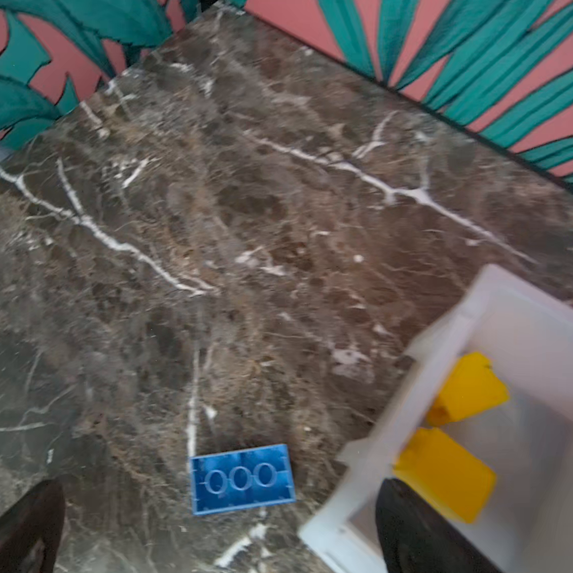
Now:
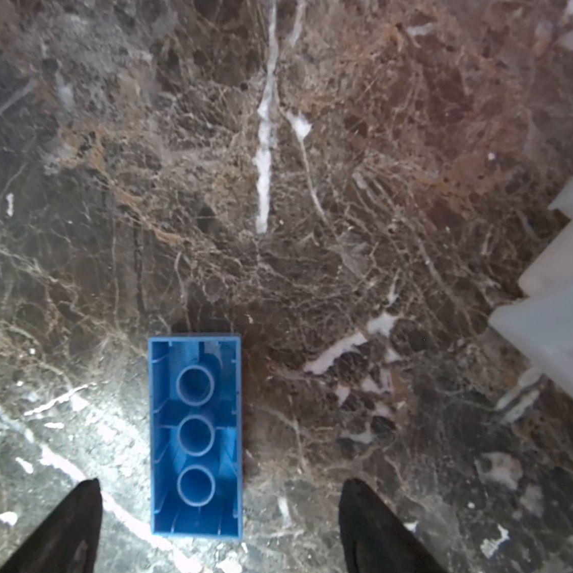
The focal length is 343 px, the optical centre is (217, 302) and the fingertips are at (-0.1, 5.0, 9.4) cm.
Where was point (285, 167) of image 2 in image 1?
[202, 434]
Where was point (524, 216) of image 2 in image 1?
[328, 463]
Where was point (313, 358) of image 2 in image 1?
[220, 555]
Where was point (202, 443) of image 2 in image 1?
out of view
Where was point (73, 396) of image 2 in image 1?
out of view
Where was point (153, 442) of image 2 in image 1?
out of view
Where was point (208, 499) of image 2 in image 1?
out of view
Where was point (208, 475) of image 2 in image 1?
out of view
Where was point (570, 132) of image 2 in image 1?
[343, 416]
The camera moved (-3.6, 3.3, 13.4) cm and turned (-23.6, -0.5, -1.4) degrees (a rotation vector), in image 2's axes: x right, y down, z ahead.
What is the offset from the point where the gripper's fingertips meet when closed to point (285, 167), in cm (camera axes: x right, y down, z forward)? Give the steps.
Match in image 1: (202, 434)
Lens distortion: small, but non-square pixels can throw off triangulation
Estimated depth ≈ 13.6 cm
Right of the camera ≈ 2.7 cm
Down from the camera ≈ -5.0 cm
From the fingertips = (right, down, depth) - fingertips = (2.7, -5.0, 13.6) - (-0.1, 5.0, 9.4) = (2.8, -10.0, 4.2) cm
Between the fingers? no
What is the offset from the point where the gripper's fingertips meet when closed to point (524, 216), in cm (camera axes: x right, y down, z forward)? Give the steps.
Match in image 1: (328, 463)
Lens distortion: small
With the camera's turn undone = (328, 463) rotated by (23.6, 0.5, 1.4) degrees = (319, 314)
Parallax in x = 319 - 524 = -205 px
Pixels from centre = 319 - 217 = 102 px
Depth = (focal length · move right - pixels from centre · move ahead) / parallax = (343 · (-3.6) - 102 · 13.4) / (-205) = (-1234.8 - 1366.8) / (-205) = -2601.6 / (-205) = 12.7 cm
Right of the camera ≈ 11.4 cm
Down from the camera ≈ -3.0 cm
From the fingertips = (right, down, depth) - fingertips = (11.4, -3.0, 12.7) - (-0.1, 5.0, 9.4) = (11.5, -8.0, 3.3) cm
Between the fingers? no
